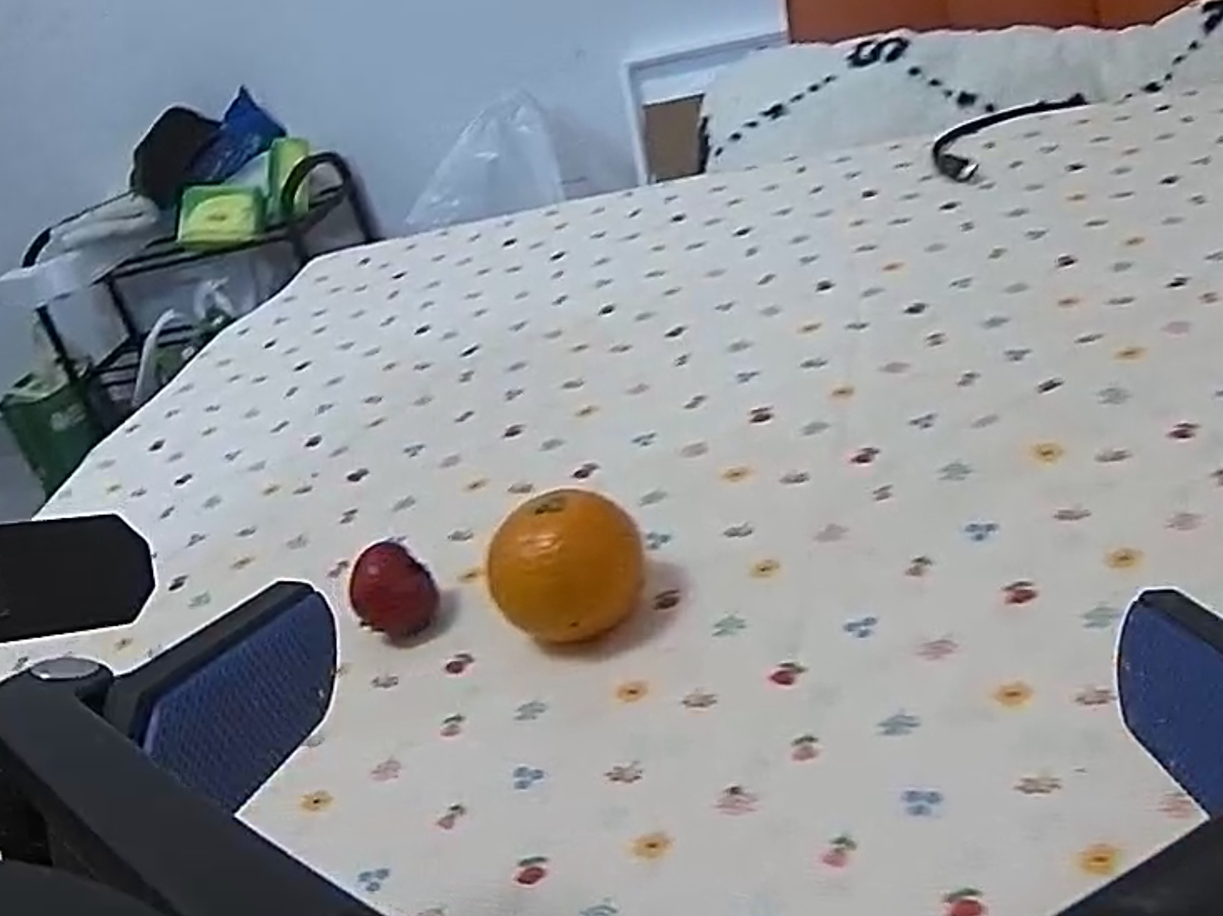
(1) Is the apple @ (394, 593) neither right of the centre nor in the exact middle of the photo?
Solution: yes
(2) Which side edge, left or right, would the apple leave the frame through if it took the longest horizontal path out?
Solution: right
